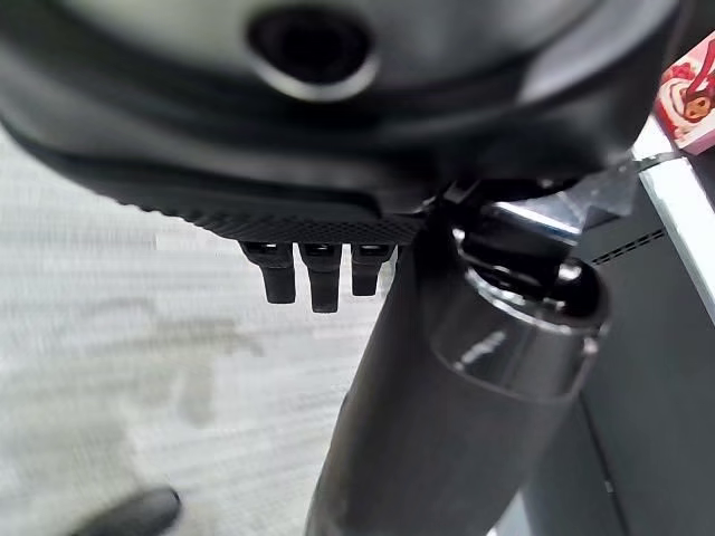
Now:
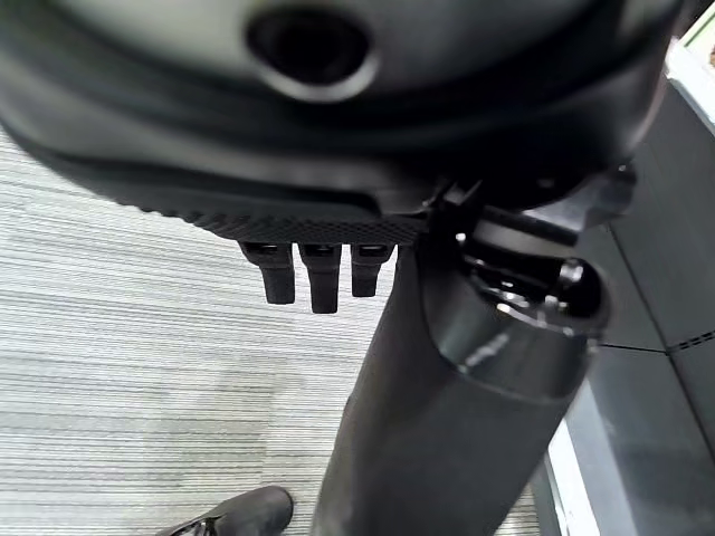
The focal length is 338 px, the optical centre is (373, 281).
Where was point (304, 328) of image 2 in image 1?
[203, 330]
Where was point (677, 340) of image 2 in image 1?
hidden
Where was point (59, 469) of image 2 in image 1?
out of view
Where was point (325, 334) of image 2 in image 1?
[229, 332]
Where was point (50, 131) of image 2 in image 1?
on the gripper
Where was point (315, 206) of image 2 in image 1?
on the gripper
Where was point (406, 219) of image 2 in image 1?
on the gripper
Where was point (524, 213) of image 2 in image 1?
moved
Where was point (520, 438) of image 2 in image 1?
on the gripper
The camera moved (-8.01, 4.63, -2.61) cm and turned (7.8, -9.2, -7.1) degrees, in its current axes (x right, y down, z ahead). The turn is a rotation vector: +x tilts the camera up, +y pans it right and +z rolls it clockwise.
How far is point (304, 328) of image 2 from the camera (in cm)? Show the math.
Match in image 1: (203, 330)
Lens distortion: small
Corrected for the turn = (203, 330) rotated by (-7.8, 9.2, 7.1) degrees = (256, 356)
Shift in x = 256 - 304 = -48 px
Pixels from centre = 256 - 373 = -117 px
Depth = (focal length · move right - pixels from centre · move ahead) / shift = (338 · (-8.01) - (-117) · (-2.61)) / (-48) = (-2707.38 - 305.37) / (-48) = -3012.75 / (-48) = 62.8 cm
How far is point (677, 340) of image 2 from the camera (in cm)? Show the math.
Match in image 1: hidden, so can't triangulate
Depth ≈ 65.2 cm
